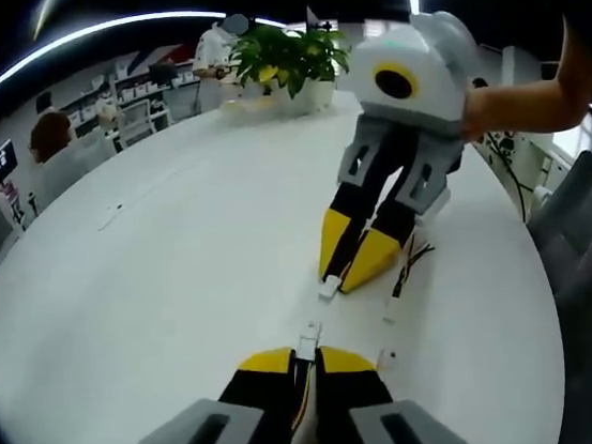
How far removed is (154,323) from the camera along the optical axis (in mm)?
134

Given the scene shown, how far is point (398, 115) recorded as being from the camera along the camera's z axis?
0.131 metres

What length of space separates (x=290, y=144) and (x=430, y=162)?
0.322 meters

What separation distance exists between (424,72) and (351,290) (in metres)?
0.149

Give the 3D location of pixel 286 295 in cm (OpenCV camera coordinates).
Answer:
(-0.7, 5.2, 15.3)

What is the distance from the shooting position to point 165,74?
3.163 meters

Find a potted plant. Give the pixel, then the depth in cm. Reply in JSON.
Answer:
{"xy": [290, 52], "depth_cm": 50.9}

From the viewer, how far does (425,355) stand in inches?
4.13

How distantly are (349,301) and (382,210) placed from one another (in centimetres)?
6.6

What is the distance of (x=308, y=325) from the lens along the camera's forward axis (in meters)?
0.131

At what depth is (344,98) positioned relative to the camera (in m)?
1.062

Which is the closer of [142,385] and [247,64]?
[142,385]

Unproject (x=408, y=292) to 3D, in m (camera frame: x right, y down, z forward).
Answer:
(0.082, 0.051, 0.146)

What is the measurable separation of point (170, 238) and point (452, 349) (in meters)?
0.268

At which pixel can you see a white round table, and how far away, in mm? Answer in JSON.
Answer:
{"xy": [151, 276], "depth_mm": 172}

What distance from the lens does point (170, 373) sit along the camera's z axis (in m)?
0.104

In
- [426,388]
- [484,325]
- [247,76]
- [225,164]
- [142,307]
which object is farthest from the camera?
[247,76]

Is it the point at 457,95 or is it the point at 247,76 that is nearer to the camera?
the point at 457,95

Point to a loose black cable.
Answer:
(411, 261)

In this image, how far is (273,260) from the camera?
0.595 feet
